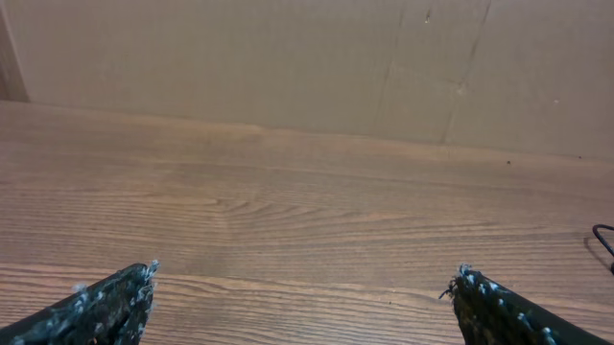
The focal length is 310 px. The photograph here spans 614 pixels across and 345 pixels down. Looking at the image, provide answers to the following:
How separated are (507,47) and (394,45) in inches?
7.93

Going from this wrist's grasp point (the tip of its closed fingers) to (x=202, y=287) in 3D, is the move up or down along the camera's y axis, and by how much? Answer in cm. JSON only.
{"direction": "down", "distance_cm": 7.0}

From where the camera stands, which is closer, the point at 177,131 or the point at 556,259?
the point at 556,259

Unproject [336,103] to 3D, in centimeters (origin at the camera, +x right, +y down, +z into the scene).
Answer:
(5.4, -13.5, 59.9)

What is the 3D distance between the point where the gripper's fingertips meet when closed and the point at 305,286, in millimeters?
214

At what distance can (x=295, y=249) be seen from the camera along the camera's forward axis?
0.34 m

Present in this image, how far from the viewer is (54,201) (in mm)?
361

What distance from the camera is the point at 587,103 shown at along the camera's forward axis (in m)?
0.60

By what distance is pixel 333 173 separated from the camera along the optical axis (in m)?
0.48

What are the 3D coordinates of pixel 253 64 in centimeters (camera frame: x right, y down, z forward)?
(-9.8, -19.7, 56.3)

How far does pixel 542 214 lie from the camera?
44.9 cm

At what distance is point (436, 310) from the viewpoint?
0.29 m

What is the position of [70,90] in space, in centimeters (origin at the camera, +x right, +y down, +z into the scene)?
(-45.2, -15.8, 58.6)

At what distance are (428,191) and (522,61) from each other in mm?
324

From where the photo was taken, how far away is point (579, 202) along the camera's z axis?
0.49 m

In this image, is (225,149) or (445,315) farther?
(225,149)

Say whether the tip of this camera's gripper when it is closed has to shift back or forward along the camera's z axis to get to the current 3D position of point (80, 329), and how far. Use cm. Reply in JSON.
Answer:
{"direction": "back", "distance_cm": 2.9}

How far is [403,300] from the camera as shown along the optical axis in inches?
11.58

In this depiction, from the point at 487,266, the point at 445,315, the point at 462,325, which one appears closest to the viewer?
the point at 462,325

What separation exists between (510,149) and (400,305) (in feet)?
1.71

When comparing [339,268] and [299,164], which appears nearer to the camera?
[339,268]

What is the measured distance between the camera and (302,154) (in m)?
0.53

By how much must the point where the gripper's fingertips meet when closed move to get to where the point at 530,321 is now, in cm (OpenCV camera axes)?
(4.8, -0.2, -3.0)

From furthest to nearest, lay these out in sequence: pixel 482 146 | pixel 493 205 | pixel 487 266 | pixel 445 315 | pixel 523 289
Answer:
pixel 482 146
pixel 493 205
pixel 487 266
pixel 523 289
pixel 445 315

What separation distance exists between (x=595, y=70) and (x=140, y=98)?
2.793 feet

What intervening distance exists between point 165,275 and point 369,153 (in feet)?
1.27

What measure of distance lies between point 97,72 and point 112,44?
2.55 inches
